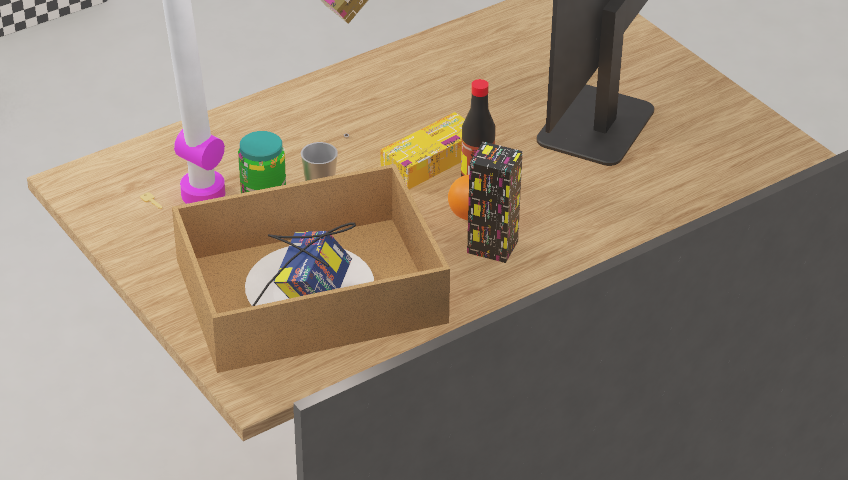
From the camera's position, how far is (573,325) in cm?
307.6

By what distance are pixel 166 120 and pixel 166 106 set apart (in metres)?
0.064

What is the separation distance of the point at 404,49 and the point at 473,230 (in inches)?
25.90

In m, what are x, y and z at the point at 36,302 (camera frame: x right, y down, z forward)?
(-0.912, 0.147, 4.564)

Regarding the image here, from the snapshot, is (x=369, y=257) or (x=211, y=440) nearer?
(x=369, y=257)

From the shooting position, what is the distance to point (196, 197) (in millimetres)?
3482

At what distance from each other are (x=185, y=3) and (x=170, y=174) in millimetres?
451

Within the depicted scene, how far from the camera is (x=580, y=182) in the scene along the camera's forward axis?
356.9cm

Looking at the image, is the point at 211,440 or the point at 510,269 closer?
the point at 510,269

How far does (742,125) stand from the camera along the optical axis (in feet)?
12.175

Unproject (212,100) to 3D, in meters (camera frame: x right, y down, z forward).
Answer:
(-0.567, -0.374, 5.202)

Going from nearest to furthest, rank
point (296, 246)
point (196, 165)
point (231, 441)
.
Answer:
1. point (296, 246)
2. point (196, 165)
3. point (231, 441)

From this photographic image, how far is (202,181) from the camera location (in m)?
3.480

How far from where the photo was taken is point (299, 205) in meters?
3.388

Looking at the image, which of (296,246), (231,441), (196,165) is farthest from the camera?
(231,441)

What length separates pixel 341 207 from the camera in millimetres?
3421

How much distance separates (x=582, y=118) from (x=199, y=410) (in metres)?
1.161

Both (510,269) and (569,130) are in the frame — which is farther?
(569,130)

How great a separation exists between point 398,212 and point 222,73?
1.989 meters

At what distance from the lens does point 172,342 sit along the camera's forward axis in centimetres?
322.5

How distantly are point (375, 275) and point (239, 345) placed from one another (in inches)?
12.60

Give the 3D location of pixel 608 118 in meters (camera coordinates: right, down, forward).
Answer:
(0.348, -0.229, 3.657)

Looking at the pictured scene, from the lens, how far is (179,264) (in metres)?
3.365
